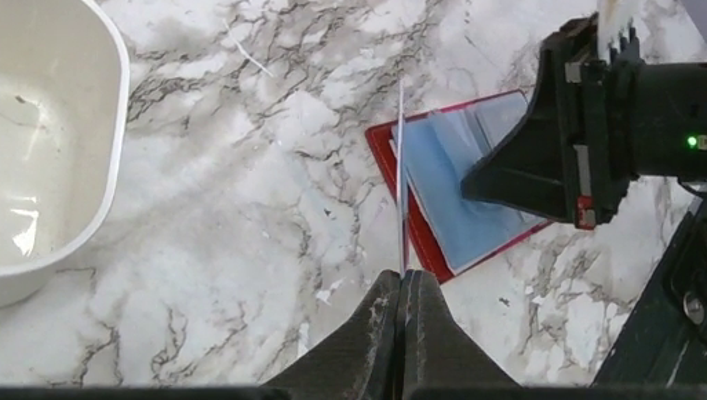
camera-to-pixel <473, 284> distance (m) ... 0.372
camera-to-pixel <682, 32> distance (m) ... 0.650
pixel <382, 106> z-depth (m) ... 0.377
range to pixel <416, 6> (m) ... 0.422
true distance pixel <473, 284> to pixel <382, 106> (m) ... 0.126
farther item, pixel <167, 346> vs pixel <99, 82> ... pixel <167, 346>
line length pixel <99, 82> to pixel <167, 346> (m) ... 0.114
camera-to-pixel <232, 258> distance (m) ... 0.298
